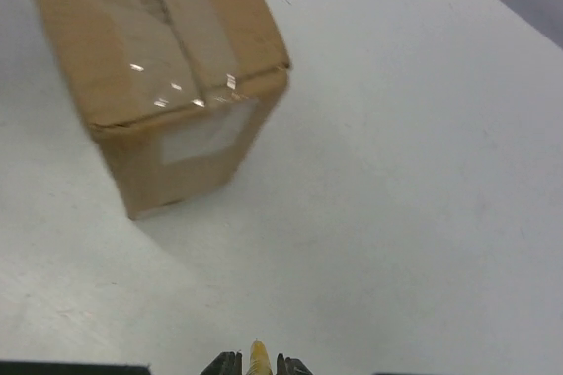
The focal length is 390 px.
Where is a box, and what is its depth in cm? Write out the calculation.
Position in the image: (204, 73)
Edges: (73, 98), (272, 19)
Span in pixels = √((272 − 73)² + (98 − 19)²) = 214 px
True span ≈ 9.1 cm
Distance from the camera = focal length × true span ÷ span in pixels = 390 × 9.1 ÷ 214 = 16.6 cm
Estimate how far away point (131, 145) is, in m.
0.176
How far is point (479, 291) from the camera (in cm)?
39.9
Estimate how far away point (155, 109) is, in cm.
16.1
